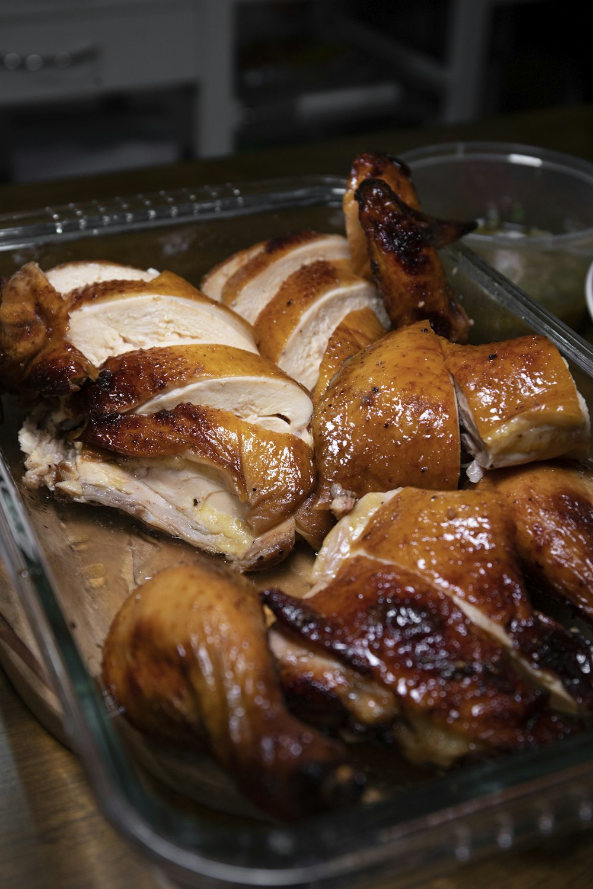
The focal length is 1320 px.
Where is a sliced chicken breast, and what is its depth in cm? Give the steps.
Location: (155, 495)
Endpoints: (19, 439), (291, 546)
Apparent size = √((291 − 19)² + (546 − 439)²) = 292 px
Actual size ≈ 12.5 cm
Depth = focal length × actual size / apparent size = 1320 × 12.5 / 292 = 56.5 cm
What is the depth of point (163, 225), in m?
0.711
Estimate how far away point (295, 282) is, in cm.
63.3
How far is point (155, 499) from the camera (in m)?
0.568
